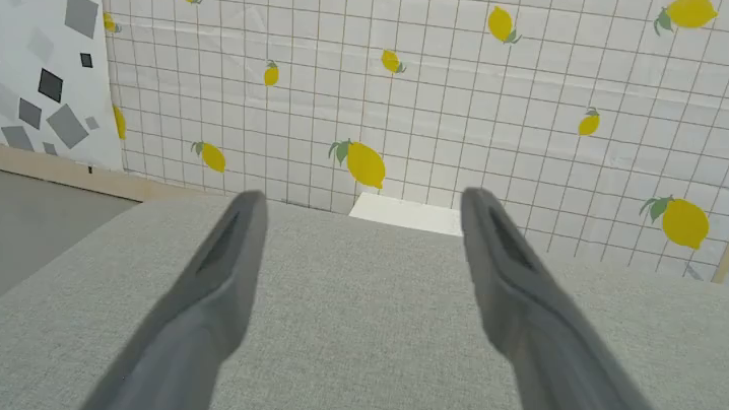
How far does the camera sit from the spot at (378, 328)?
~35.1 centimeters.
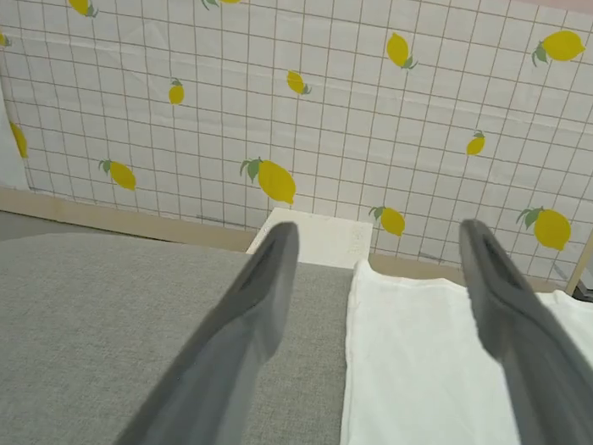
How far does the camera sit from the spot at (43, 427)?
~24.2 centimeters.
